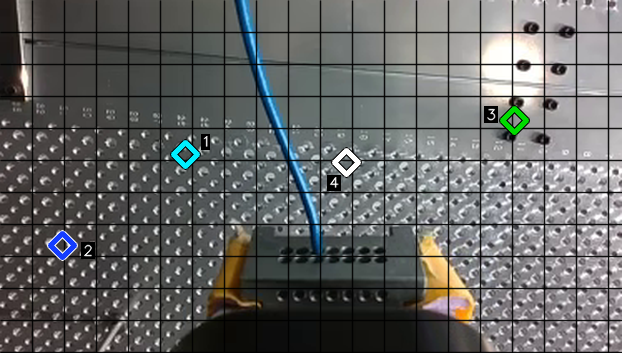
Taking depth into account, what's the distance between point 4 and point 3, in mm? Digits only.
150
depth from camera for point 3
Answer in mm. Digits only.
434
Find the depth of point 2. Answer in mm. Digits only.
474
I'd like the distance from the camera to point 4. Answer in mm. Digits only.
447
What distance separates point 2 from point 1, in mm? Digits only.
149
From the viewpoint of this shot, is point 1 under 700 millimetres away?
Yes
